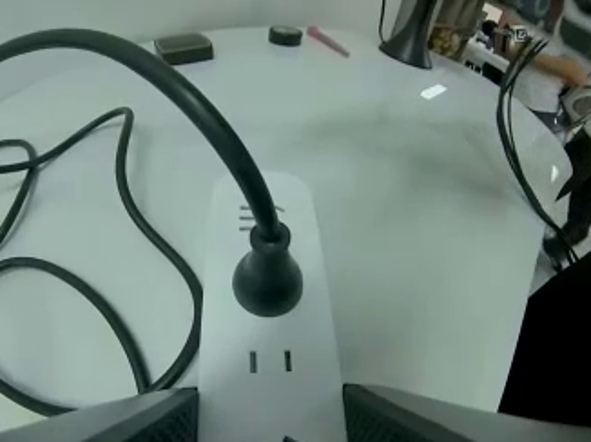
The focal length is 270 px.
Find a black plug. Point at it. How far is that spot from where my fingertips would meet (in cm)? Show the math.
Where the fingertips would meet: at (293, 382), depth ≈ 11.0 cm
Black plug: at (263, 279), depth ≈ 9.9 cm
Ahead = object depth − fingertip depth = 9.9 − 11.0 = -1.1 cm
Right of the fingertips ≈ -1.2 cm
Down from the fingertips ≈ -4.5 cm
Total distance = √(ahead² + right² + down²) = √((-1.1)² + (-1.2)² + (-4.5)²) = 4.8 cm
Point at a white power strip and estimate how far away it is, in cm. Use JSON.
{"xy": [280, 336], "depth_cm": 10.1}
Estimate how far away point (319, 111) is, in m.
0.231
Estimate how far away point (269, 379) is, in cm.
9.5
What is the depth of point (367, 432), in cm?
7.4
